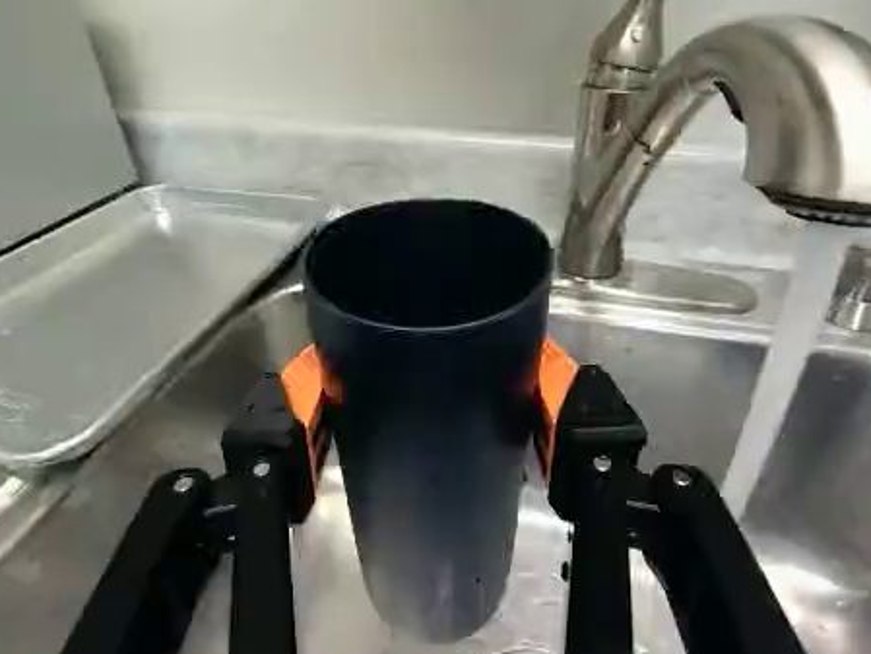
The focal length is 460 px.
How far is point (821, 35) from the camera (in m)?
0.141
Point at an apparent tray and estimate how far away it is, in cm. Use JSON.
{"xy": [14, 365], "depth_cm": 29.1}
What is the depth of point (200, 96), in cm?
49.4
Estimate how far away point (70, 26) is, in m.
0.404
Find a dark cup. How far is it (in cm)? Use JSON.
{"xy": [423, 288], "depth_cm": 18.3}
